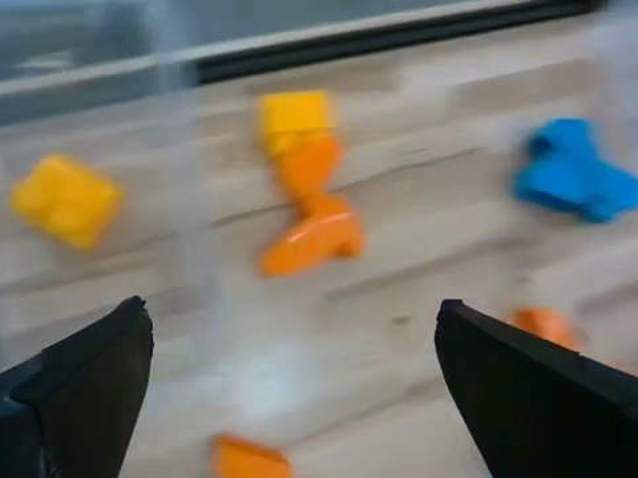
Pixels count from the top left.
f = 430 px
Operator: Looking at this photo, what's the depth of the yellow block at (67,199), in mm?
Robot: 342
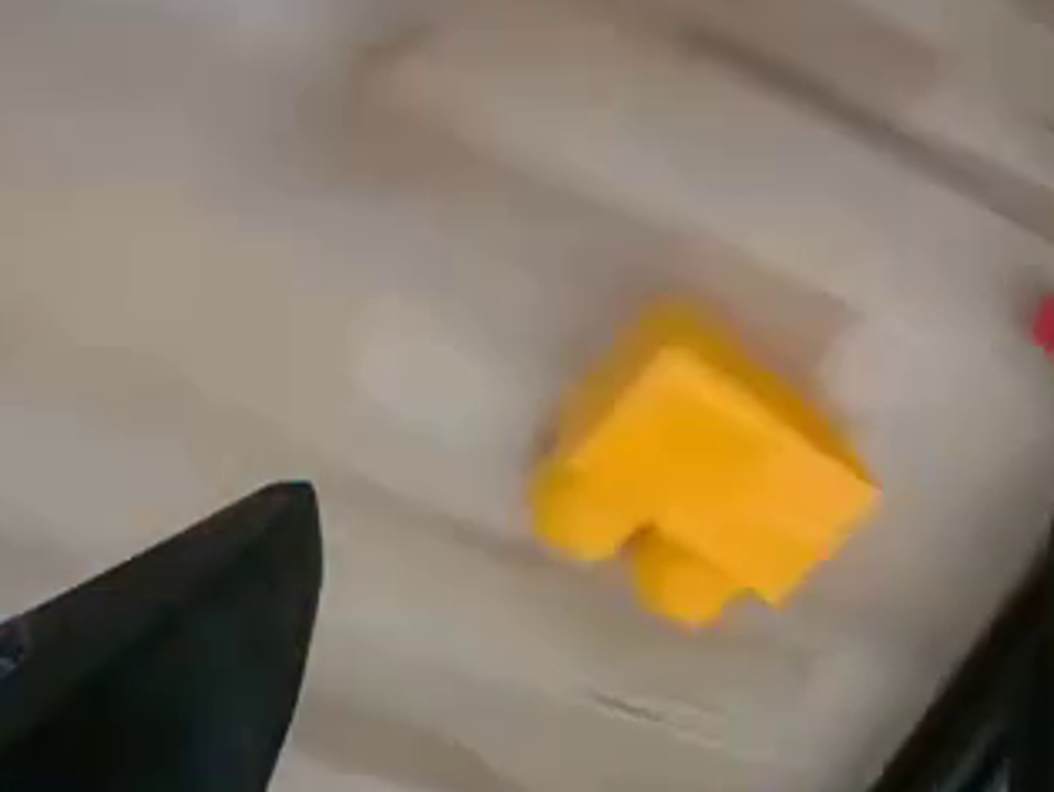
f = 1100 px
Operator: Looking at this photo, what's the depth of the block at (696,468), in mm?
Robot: 241
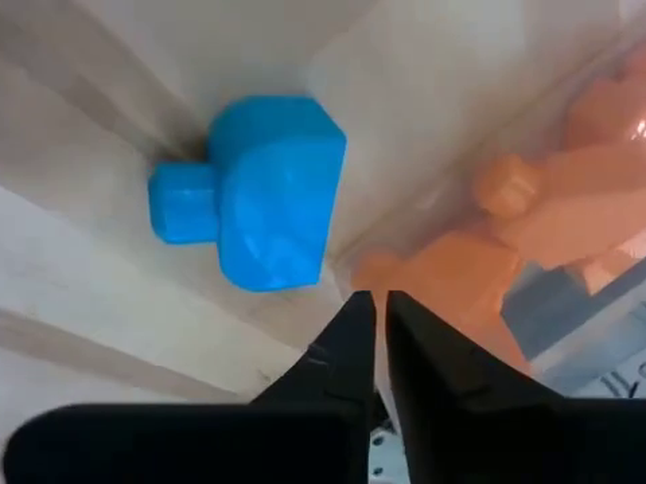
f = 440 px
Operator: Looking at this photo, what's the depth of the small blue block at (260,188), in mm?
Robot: 143
